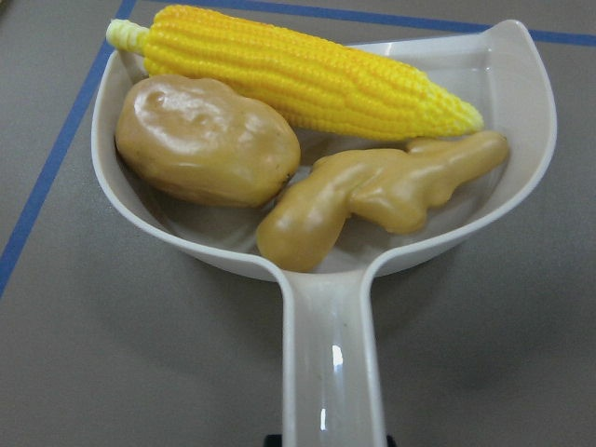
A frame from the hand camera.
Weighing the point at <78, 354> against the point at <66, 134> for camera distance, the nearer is the point at <78, 354>.
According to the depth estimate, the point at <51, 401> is 8.1 inches from the camera.
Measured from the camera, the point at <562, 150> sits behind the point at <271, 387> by 1.9 inches.
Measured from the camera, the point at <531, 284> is 8.7 inches away.
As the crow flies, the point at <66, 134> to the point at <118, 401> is 6.6 inches.
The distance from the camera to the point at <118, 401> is 8.1 inches.
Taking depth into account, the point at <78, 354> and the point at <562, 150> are 11.3 inches apart.
